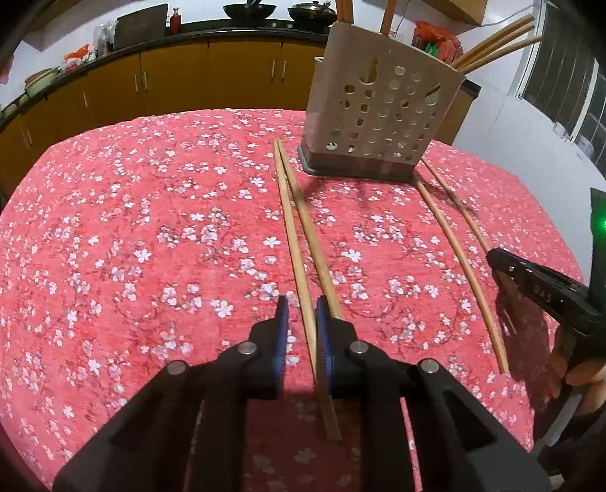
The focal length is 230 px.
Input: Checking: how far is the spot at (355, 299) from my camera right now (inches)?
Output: 5.6 inches.
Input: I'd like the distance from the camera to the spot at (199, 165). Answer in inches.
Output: 7.8 inches.
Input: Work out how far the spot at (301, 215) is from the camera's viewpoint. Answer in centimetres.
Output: 17.5 centimetres.
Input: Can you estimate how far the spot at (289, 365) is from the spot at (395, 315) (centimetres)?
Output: 7.4 centimetres.
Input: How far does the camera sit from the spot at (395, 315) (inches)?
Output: 5.4 inches.
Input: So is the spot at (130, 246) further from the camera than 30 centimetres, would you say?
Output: No.
